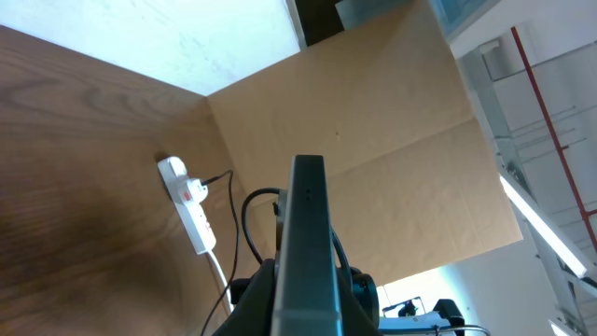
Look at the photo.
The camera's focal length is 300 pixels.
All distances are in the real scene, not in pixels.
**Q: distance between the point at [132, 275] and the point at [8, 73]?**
Roughly 30.6 cm in a straight line.

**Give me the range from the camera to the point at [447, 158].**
Roughly 92.5 cm from the viewpoint.

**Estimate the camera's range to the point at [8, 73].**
Depth: 37.4 cm.

